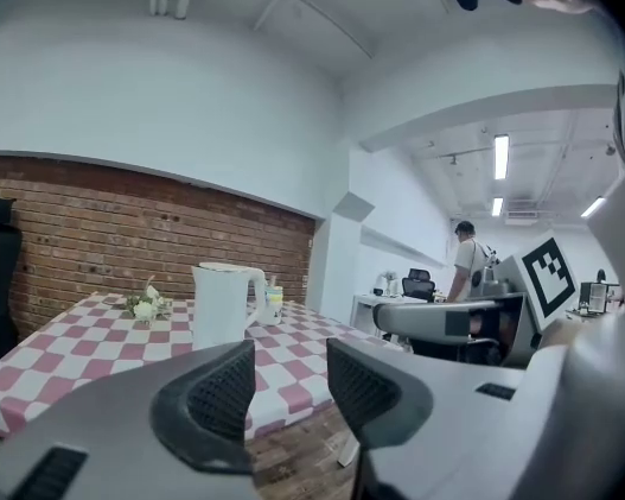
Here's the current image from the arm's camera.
[request] Find which of point [409, 251] and point [300, 100] lies farther from the camera.
[reply] point [409, 251]
[request] Find which of point [434, 147] and point [333, 151] lies farther from the camera.
[reply] point [434, 147]
[request] Find which of point [320, 226] and point [365, 220] lies farther from the camera.
[reply] point [365, 220]
[request] Compute the depth of point [364, 121] in camera coordinates. Use m.
[reply] 1.40
[request] Measure how far point [365, 220] and point [300, 100] are from each other. Use m.
[reply] 1.30
